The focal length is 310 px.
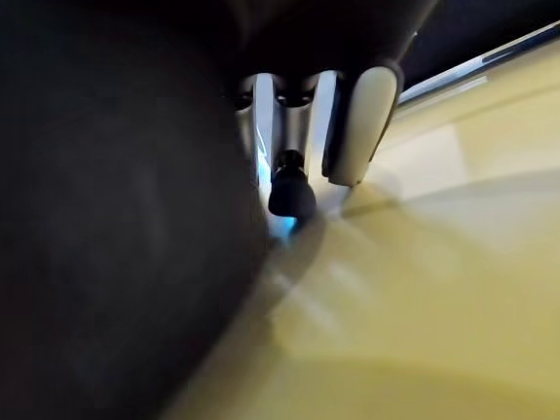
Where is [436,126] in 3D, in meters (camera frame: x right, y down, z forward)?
(0.073, -0.039, 0.149)

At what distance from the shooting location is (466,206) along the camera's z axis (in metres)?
0.08

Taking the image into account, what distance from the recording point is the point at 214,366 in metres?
0.07

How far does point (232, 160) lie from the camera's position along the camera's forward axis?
0.07 meters

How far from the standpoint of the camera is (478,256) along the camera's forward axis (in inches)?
2.64

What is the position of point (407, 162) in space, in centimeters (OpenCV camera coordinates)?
(5.2, -1.9, 12.9)

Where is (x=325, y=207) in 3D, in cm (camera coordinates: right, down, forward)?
(1.9, -0.1, 12.7)

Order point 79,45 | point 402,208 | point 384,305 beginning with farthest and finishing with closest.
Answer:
point 402,208 > point 384,305 > point 79,45

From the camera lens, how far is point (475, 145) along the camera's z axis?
0.374ft

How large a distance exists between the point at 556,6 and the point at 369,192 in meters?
0.19

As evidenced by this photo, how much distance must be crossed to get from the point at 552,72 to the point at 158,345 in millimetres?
191

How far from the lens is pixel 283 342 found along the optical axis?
0.227ft

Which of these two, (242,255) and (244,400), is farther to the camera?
(242,255)

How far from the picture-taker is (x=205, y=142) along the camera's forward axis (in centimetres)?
6.3

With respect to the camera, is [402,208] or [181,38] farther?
[402,208]

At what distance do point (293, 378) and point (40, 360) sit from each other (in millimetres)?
44

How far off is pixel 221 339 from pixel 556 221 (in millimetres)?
78

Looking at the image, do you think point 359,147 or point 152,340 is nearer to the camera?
point 152,340

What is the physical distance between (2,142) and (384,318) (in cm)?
7.4

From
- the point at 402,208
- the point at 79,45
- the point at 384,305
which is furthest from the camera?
the point at 402,208

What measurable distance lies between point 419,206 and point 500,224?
2.4cm

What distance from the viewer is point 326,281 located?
0.08m

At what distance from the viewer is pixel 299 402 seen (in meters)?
0.06
